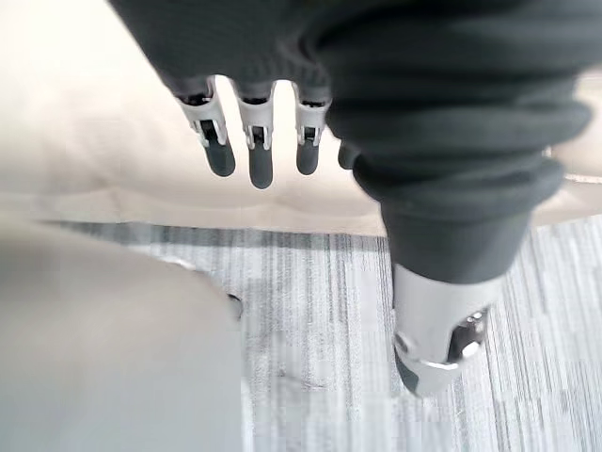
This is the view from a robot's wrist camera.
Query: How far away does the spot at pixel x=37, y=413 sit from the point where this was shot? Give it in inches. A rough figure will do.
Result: 4 in
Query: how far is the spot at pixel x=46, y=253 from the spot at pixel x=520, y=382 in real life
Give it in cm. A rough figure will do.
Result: 103 cm
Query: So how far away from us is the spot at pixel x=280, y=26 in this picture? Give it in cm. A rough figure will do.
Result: 6 cm
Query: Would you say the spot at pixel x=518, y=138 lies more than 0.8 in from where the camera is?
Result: yes
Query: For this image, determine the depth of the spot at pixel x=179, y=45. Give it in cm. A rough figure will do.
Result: 7 cm
